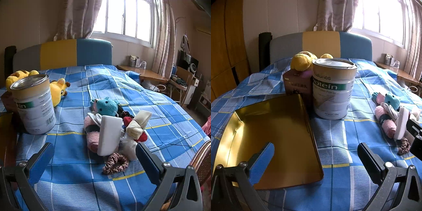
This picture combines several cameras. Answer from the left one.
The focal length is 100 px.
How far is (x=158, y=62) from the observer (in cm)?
134.0

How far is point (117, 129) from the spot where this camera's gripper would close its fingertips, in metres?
0.125

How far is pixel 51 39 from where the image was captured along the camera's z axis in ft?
2.880

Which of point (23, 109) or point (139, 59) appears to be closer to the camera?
point (23, 109)

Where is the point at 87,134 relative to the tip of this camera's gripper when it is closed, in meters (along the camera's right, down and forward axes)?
(-0.034, 0.031, 0.134)

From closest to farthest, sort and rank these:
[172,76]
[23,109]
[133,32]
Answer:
[23,109] → [133,32] → [172,76]

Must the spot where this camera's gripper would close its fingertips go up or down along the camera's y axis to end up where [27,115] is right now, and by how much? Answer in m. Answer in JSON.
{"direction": "up", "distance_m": 0.024}

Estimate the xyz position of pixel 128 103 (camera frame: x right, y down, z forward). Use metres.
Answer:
(0.113, -0.012, 0.479)

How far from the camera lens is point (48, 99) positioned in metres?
0.257

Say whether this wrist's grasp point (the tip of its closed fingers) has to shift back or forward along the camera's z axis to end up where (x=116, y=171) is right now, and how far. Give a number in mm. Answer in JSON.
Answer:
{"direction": "forward", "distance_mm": 63}

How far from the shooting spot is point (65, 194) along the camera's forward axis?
0.130m

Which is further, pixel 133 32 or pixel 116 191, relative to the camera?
pixel 133 32

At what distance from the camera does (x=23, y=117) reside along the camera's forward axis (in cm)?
21.6

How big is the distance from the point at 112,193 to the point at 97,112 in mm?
245

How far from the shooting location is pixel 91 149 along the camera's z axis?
23.3 cm

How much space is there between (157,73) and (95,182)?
5.499 feet

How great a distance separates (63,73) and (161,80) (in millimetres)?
1068

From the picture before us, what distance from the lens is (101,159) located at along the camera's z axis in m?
0.225

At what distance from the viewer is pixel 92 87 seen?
23.02 inches

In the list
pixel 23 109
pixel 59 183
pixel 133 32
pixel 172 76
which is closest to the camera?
pixel 59 183

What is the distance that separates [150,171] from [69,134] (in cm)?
26.4

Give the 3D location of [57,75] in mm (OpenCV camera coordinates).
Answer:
(-372, -251, 706)

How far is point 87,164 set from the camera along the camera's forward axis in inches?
8.04

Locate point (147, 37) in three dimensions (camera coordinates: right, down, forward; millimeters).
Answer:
(749, -1175, 1303)

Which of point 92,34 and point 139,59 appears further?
point 139,59

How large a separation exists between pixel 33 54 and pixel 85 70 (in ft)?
1.988

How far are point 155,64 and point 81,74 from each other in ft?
4.200
